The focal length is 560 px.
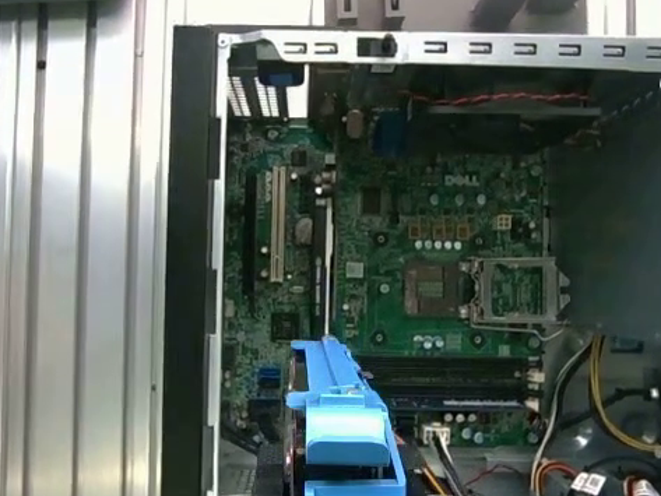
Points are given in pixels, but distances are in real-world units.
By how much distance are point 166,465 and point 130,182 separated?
0.25 metres

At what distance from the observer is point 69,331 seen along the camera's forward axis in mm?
428

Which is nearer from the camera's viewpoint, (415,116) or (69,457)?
(415,116)

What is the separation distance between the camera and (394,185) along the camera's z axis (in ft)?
1.40

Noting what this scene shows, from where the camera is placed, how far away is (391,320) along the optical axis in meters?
0.42

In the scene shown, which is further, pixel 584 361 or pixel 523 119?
pixel 584 361

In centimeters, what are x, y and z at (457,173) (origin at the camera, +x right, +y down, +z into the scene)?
(9.6, -5.6, 43.0)

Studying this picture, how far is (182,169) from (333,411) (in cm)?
17.1

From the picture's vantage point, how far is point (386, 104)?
36.8 centimetres

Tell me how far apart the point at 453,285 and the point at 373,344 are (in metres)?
0.07

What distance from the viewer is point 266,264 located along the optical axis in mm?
415

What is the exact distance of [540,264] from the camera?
0.42 meters

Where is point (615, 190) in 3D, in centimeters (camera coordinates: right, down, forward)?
(17.5, -3.5, 35.0)

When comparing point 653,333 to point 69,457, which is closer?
point 653,333

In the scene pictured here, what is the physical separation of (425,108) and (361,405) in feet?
0.66

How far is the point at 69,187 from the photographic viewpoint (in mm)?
434

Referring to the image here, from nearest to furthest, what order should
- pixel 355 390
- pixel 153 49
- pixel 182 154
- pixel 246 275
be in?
pixel 355 390
pixel 182 154
pixel 246 275
pixel 153 49

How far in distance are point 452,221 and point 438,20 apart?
0.16 meters

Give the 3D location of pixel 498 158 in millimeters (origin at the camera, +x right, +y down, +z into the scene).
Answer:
(128, -68, 433)

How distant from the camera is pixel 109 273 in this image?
1.417ft

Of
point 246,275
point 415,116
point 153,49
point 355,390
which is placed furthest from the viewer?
point 153,49

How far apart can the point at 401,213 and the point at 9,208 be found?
31.3cm

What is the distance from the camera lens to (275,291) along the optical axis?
417 millimetres
